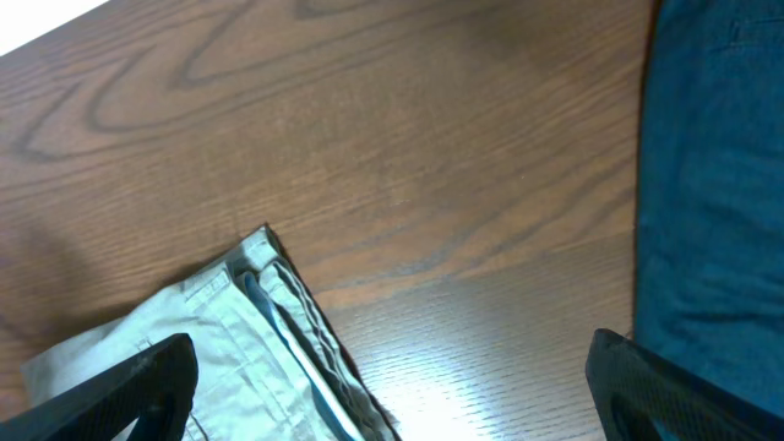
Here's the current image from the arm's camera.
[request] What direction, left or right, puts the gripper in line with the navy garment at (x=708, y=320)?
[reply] Going by the photo, right.
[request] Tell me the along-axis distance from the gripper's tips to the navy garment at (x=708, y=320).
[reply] Approx. 5.5in.
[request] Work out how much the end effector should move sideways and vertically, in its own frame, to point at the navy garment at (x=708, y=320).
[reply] Move the gripper 8.4in right and 3.9in down.
